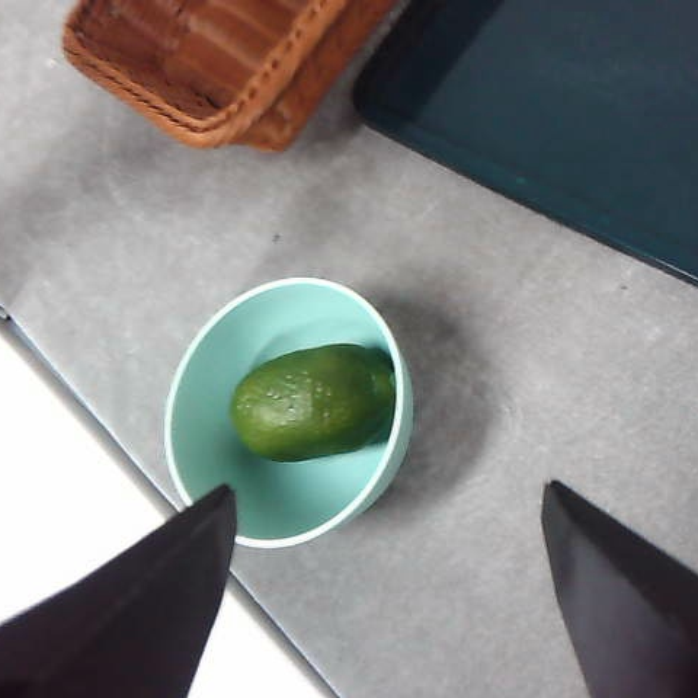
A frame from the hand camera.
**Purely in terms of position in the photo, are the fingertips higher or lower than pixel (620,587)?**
Higher.

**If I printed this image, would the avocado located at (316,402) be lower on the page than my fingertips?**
No.

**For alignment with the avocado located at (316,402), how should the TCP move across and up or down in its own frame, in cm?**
3.2 cm to the left / 5.5 cm down.

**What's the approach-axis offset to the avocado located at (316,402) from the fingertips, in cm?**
15.5 cm.

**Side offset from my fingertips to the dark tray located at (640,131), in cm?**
12.1 cm to the right.

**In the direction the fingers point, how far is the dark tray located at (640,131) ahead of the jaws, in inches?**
9.0 in.

